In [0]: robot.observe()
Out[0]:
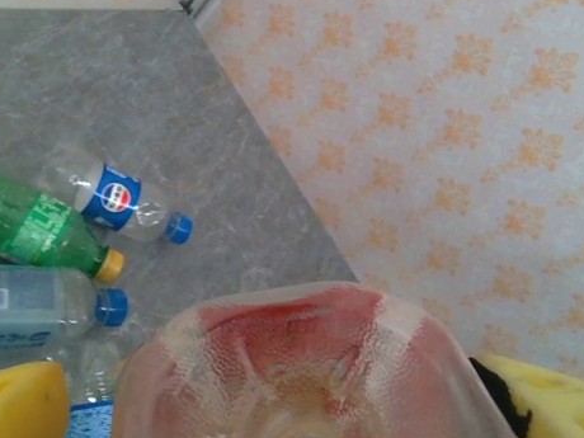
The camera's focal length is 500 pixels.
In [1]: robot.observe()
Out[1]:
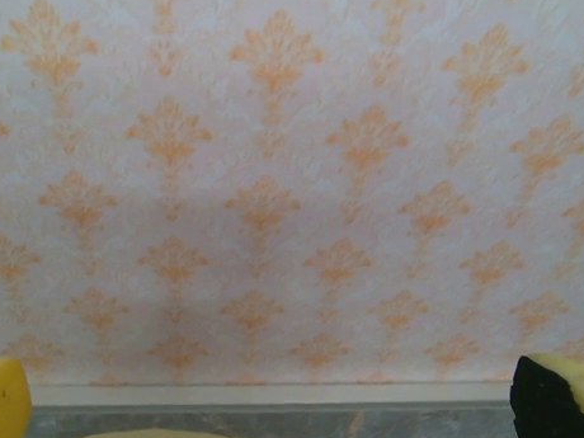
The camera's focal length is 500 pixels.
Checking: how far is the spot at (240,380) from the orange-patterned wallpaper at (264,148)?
Approximately 11.1 inches.
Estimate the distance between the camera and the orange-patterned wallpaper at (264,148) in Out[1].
Its depth is about 14.3 inches.
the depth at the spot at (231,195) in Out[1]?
Roughly 15.2 inches from the viewpoint.
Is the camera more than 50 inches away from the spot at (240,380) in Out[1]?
No
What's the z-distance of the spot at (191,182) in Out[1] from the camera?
That's 14.7 inches.
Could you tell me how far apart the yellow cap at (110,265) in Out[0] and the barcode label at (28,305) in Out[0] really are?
Estimated: 3.4 inches.
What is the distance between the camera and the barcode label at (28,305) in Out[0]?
The depth is 13.9 inches.
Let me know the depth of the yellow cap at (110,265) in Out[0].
16.9 inches from the camera.
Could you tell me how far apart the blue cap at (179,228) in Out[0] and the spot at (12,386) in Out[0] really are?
Close to 17.2 inches.
